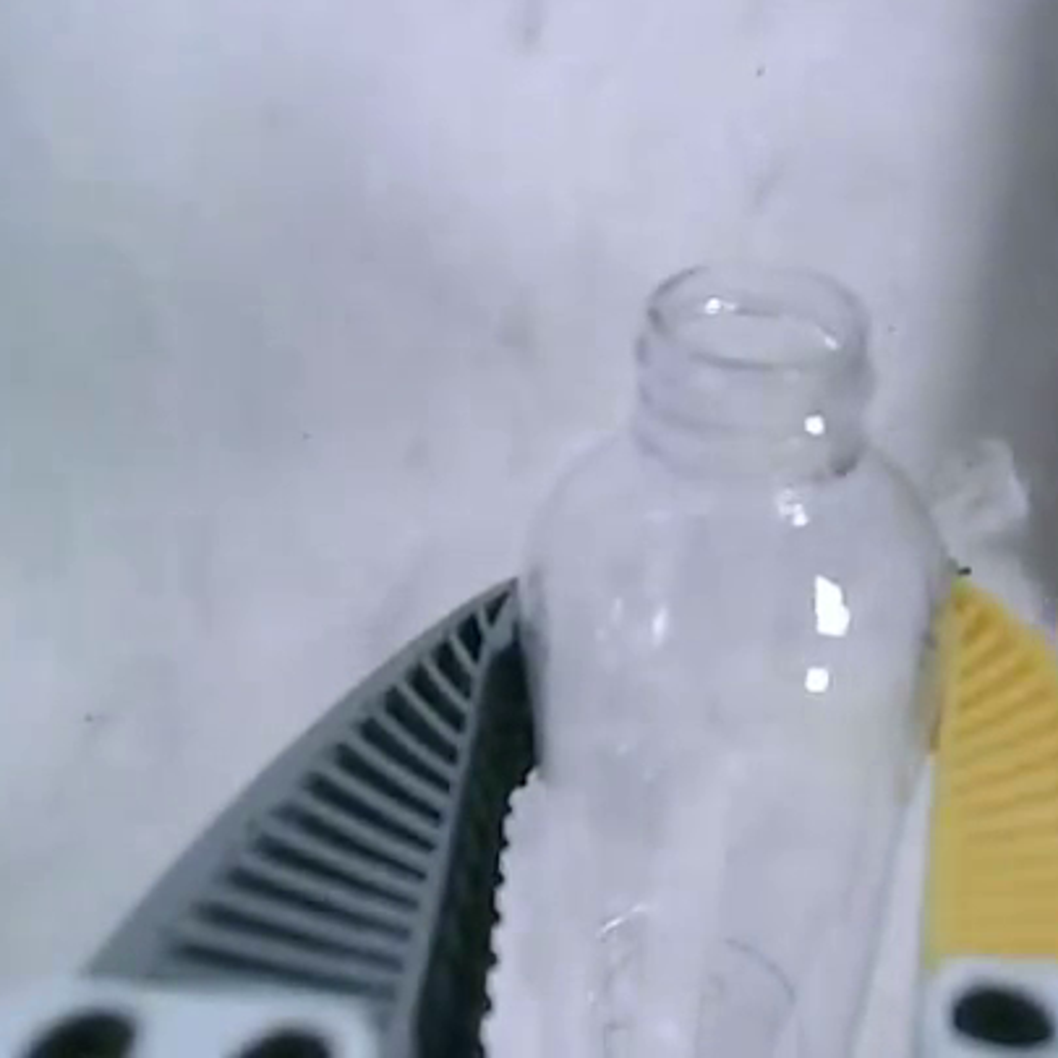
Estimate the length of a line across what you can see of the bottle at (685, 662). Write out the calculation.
Physical size ≈ 3.9 cm
Edges: (531, 662), (923, 662)
Size in the image = 923 - 531 = 392 px
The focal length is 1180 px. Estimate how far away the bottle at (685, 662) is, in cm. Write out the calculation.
Distance = focal length × physical size / size in the image = 1180 × 3.9 / 392 = 11.7 cm
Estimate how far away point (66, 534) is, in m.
0.189
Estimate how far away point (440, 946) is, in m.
0.085
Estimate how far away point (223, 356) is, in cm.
19.3
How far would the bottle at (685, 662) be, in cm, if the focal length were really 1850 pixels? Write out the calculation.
Distance = focal length × physical size / size in the image = 1850 × 3.9 / 392 = 18.4 cm
